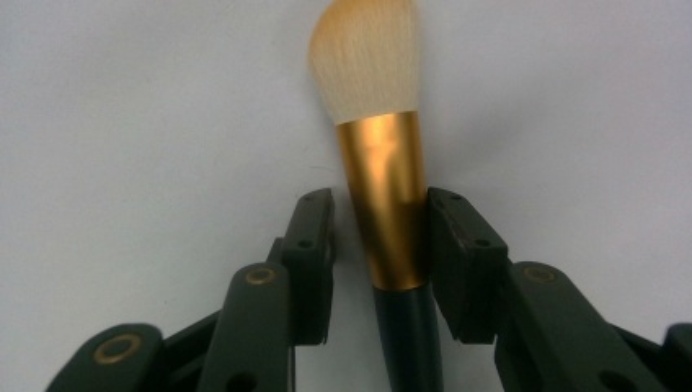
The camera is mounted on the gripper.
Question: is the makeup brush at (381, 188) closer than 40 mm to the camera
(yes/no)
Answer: no

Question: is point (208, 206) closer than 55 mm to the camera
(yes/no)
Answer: no

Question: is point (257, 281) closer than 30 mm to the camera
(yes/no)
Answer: no

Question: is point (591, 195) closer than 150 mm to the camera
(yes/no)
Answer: yes

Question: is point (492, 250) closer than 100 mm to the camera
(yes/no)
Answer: yes

